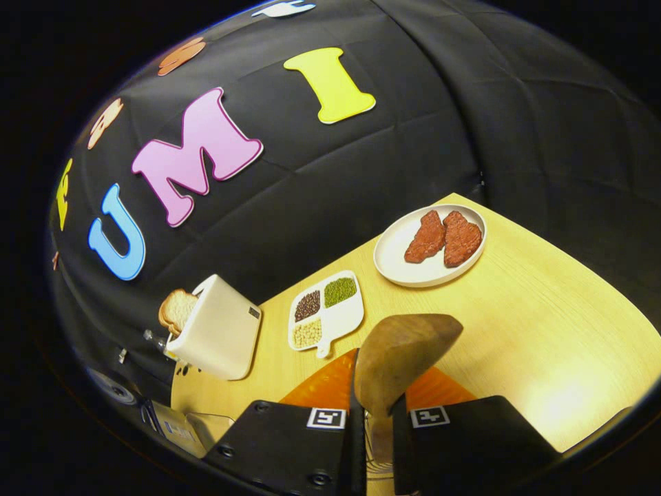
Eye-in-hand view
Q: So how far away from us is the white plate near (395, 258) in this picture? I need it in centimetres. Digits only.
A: 38.3
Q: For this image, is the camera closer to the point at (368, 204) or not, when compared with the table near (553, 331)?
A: Nope
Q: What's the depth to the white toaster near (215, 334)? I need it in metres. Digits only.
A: 0.353
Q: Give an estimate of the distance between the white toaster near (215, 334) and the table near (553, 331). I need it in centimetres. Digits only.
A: 52.3
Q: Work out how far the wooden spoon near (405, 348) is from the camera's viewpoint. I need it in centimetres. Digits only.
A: 6.9
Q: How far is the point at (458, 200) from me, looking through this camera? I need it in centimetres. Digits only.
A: 42.2
